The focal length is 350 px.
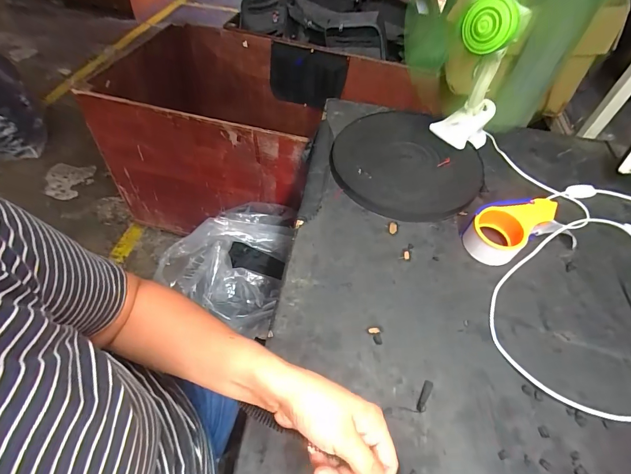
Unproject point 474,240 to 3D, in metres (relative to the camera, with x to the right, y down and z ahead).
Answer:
(0.252, 0.005, 0.548)

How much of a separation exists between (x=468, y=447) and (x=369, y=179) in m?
0.419

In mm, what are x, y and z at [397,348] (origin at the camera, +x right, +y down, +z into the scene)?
(106, 145, 449)

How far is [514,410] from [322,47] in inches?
53.59

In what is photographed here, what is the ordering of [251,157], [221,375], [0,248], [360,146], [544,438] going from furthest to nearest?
1. [251,157]
2. [360,146]
3. [544,438]
4. [221,375]
5. [0,248]

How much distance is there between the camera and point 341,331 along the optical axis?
458 mm

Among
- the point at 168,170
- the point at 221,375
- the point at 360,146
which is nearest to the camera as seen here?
the point at 221,375

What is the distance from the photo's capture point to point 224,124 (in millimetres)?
977

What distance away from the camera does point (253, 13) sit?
5.086 ft

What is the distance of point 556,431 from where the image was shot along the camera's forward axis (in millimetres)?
404

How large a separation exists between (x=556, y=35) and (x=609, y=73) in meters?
0.459

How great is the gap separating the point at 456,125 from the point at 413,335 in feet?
1.489

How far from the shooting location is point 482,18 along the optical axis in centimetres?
50.8

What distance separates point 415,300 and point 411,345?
0.230ft

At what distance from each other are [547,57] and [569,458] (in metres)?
1.010

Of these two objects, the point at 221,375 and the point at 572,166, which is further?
the point at 572,166

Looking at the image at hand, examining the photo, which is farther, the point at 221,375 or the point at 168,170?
the point at 168,170

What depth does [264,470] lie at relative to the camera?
35.8 cm

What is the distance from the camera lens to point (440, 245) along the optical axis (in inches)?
22.18

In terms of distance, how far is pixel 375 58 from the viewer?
1340 millimetres

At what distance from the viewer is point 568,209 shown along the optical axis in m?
0.638

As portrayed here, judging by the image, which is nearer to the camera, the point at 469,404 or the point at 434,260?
the point at 469,404

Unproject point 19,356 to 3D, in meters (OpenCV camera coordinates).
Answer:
(-0.154, 0.062, 0.180)
